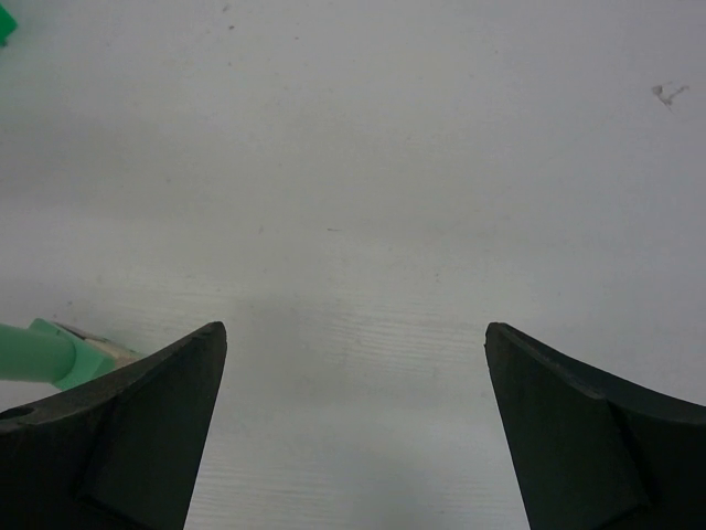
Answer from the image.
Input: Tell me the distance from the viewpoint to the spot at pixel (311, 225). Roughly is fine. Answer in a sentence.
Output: I'd estimate 0.37 m.
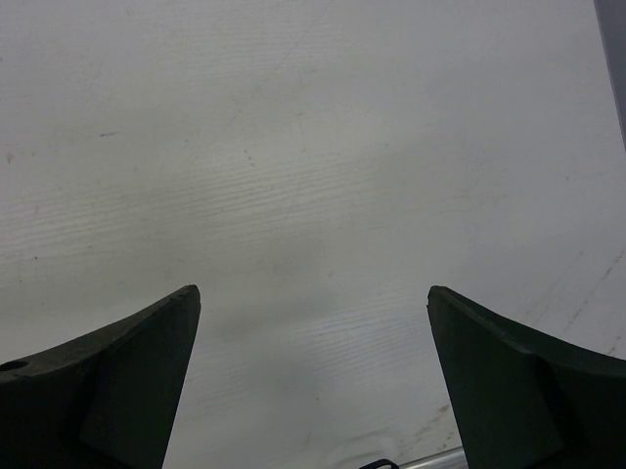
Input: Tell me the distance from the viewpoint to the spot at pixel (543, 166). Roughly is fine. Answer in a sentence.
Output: I'd estimate 0.30 m.
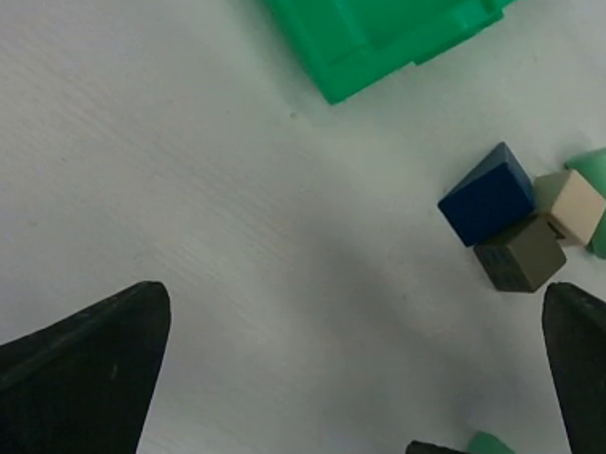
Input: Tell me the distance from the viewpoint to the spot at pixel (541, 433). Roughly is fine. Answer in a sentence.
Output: I'd estimate 0.32 m.
